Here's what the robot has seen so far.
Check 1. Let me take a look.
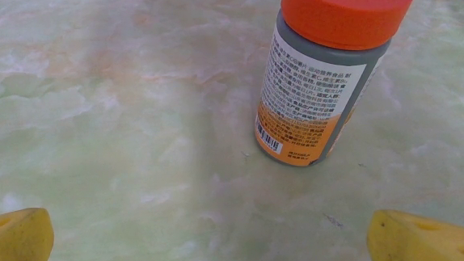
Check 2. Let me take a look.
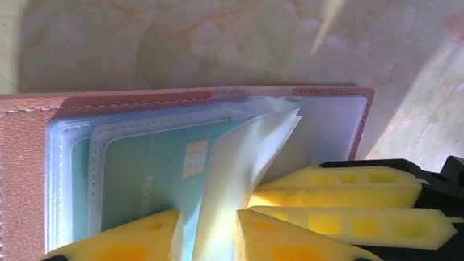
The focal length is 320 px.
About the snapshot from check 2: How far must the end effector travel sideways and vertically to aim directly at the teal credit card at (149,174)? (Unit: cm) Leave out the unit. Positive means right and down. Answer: (-1.6, -1.7)
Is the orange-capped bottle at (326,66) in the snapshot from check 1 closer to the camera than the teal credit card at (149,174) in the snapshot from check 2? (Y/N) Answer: N
